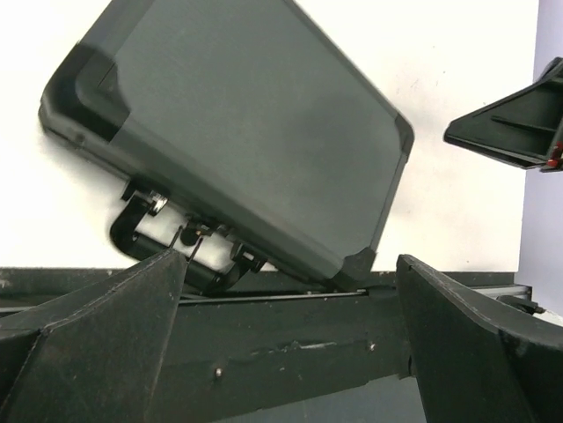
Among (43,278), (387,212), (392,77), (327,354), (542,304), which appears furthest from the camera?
(542,304)

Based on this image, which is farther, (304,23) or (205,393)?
(205,393)

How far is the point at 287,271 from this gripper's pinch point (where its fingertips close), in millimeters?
296

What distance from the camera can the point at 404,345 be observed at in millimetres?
593

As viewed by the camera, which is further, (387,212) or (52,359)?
(387,212)

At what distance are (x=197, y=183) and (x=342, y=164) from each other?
156mm

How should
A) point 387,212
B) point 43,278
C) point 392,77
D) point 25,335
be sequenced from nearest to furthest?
point 25,335 → point 43,278 → point 387,212 → point 392,77

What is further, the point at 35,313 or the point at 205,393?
the point at 205,393

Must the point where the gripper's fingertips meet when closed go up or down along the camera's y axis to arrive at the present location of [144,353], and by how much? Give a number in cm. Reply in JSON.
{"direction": "down", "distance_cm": 2.4}

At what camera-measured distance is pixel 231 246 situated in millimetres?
429

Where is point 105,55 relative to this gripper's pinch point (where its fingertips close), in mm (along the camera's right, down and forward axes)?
(-118, -121, 106)

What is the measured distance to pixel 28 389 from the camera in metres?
0.068

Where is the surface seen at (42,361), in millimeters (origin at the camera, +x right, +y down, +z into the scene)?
(-44, 28, 71)

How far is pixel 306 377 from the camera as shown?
0.492 metres

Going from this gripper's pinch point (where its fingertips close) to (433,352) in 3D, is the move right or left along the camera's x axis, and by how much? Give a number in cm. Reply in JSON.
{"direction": "right", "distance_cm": 3.9}

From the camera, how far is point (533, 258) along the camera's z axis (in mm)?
804

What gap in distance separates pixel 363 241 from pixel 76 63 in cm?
28.3

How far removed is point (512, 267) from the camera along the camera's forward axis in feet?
2.557

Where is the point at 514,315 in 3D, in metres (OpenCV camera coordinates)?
(0.051, 0.023, 0.080)

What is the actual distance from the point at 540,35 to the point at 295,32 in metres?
0.784

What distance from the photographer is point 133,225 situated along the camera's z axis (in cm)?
35.4

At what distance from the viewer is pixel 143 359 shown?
0.114 meters

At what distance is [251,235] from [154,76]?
5.89 inches

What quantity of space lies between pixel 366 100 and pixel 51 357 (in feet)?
1.261

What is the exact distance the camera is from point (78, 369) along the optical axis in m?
0.082

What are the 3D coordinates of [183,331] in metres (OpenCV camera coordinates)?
(-0.104, 0.128, 0.407)

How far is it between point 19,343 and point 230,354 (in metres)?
0.396
